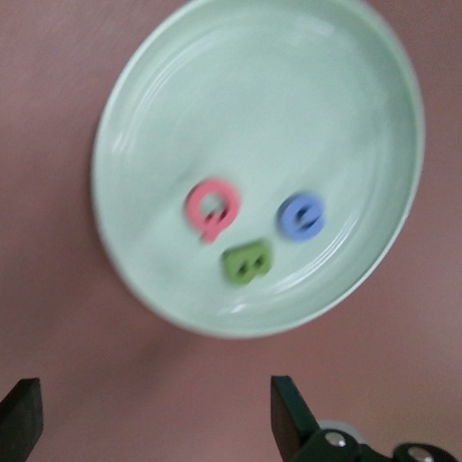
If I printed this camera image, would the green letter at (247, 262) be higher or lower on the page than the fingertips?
higher
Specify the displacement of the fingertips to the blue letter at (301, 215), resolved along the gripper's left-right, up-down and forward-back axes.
right by 3.5 inches, then up by 2.6 inches, then forward by 3.7 inches
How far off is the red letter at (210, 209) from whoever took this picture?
9.4 inches
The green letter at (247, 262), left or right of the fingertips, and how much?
right by 2.1 inches
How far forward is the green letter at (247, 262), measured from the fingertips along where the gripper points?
3.5 inches
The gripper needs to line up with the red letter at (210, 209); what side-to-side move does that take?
right by 1.2 inches
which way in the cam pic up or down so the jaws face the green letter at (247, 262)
up
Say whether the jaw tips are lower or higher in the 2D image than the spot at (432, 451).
higher
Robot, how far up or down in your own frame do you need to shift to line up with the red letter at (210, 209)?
up by 2.8 inches
